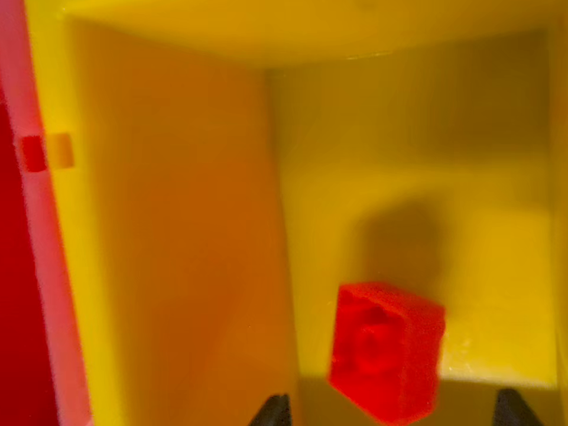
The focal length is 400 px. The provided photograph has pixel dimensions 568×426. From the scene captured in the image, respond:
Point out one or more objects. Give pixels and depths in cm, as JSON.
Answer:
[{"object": "small squarish red plastic brick", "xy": [388, 351], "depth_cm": 11.6}]

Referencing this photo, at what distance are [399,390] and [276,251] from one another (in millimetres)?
63

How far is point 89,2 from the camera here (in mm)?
91

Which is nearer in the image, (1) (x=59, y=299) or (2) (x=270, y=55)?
(1) (x=59, y=299)

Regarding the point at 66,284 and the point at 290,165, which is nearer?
the point at 66,284

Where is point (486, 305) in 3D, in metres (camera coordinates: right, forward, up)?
(0.071, 0.127, -0.030)

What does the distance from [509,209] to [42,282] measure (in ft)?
0.42

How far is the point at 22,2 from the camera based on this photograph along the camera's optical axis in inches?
3.83

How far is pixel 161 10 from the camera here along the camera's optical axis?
93 mm

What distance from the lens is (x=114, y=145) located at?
0.322ft

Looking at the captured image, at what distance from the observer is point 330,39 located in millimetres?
114

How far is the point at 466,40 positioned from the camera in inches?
4.67

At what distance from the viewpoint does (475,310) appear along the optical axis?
0.13 m

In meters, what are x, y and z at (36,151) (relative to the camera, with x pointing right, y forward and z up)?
(-0.051, 0.100, 0.013)

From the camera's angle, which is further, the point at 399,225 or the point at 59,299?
the point at 399,225

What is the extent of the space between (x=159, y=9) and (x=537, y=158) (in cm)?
11.2

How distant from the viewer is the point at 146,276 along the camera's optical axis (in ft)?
0.34
